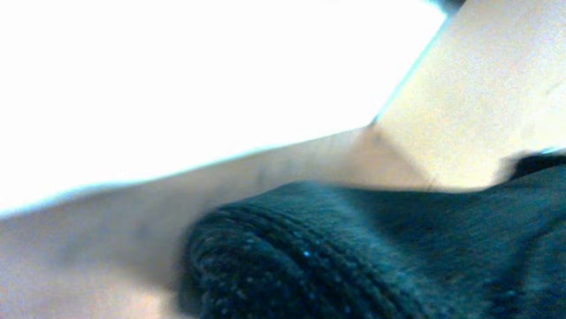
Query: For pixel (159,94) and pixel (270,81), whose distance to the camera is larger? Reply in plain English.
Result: Pixel (270,81) is more distant.
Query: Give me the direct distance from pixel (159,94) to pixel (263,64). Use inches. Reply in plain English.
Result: Somewhere around 6.8 in.
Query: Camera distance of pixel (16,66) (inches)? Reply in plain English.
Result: I'd say 10.8 in.
